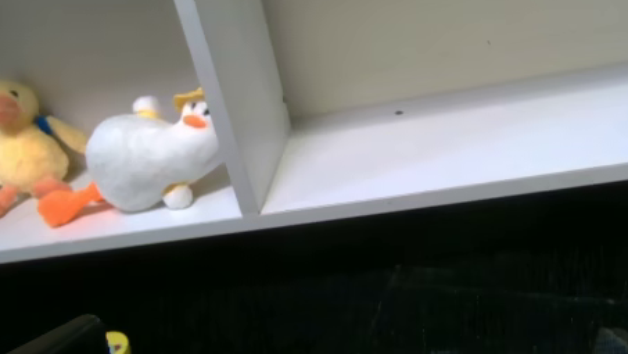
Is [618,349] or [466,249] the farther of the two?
[466,249]

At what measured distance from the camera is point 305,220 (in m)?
0.322

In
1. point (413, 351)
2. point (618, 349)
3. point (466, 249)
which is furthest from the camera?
point (466, 249)

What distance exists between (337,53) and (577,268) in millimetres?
296

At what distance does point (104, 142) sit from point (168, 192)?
6.0 cm

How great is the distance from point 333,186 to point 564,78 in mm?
280

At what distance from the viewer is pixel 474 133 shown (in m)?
0.375

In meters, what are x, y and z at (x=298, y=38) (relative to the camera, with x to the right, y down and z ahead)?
(-0.015, -0.140, 0.465)

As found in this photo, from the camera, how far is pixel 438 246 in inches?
15.31

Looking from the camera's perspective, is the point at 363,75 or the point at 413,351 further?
the point at 363,75

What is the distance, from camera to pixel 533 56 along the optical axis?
1.510ft

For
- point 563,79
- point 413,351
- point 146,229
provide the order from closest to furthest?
point 413,351
point 146,229
point 563,79

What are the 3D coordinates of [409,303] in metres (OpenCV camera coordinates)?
(0.073, 0.096, 0.339)

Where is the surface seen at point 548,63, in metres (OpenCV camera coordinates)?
(0.241, -0.117, 0.462)

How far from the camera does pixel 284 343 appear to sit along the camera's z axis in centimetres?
33.1

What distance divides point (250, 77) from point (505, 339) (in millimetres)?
264

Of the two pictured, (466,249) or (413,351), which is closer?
(413,351)

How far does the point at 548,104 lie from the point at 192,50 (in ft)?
1.002

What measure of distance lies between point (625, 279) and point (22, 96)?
21.25 inches

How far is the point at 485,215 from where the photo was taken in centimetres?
41.5

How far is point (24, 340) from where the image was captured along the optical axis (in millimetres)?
396

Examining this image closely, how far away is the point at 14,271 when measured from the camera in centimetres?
50.5

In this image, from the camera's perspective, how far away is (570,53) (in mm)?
456
